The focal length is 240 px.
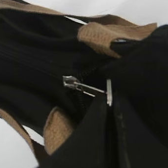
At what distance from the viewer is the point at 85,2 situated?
0.40 metres

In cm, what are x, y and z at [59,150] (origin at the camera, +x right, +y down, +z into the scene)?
(-0.7, 2.0, 7.7)

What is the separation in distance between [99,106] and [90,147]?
0.093ft

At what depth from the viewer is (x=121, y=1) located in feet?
1.17

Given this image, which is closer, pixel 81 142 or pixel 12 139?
pixel 81 142

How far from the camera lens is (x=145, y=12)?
1.070ft

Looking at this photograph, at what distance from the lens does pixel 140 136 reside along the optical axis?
0.08 metres

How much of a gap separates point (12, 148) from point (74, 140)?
1.215 feet

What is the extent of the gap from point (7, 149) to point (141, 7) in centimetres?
31.4

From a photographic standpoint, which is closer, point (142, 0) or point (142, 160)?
point (142, 160)

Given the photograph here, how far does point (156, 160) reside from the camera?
0.221 ft

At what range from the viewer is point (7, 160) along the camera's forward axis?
423 millimetres

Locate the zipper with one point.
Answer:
(77,85)

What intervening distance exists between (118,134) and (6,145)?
38.5cm

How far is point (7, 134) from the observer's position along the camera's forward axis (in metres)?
0.44

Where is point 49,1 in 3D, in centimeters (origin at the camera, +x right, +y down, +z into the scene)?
(-6.6, -15.7, 46.4)

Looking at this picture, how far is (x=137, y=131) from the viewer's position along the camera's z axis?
84 millimetres
